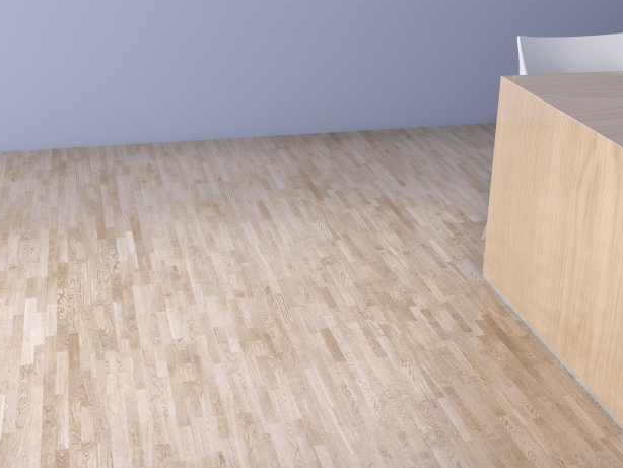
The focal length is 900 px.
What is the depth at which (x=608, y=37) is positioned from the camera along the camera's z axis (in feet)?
10.4

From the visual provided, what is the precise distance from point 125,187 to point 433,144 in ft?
5.02

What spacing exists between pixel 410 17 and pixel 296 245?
5.48 ft

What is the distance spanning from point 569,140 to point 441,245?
39.2 inches

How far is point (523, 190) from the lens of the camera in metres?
2.76

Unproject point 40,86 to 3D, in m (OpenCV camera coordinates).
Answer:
(-1.23, -0.67, 4.21)

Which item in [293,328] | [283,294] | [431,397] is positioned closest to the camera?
[431,397]

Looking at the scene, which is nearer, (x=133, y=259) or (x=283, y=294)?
(x=283, y=294)

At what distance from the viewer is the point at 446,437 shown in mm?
2298

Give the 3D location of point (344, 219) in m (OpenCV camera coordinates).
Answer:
(0.13, -0.06, 3.59)

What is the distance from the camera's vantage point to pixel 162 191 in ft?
12.6

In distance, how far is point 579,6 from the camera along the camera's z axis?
15.3 feet

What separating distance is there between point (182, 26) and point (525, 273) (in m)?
2.21

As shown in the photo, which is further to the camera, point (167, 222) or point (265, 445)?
point (167, 222)

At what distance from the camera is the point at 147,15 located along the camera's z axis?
13.7ft

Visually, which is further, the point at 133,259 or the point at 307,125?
the point at 307,125

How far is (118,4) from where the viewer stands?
163 inches

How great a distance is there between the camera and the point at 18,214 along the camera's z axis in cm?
361

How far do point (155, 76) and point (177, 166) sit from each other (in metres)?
0.49

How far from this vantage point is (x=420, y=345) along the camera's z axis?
8.89ft

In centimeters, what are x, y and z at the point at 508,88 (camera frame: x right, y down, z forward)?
(62, -46, 280)

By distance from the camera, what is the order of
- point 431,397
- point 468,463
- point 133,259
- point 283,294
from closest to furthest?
point 468,463
point 431,397
point 283,294
point 133,259

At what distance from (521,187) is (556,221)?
240 mm
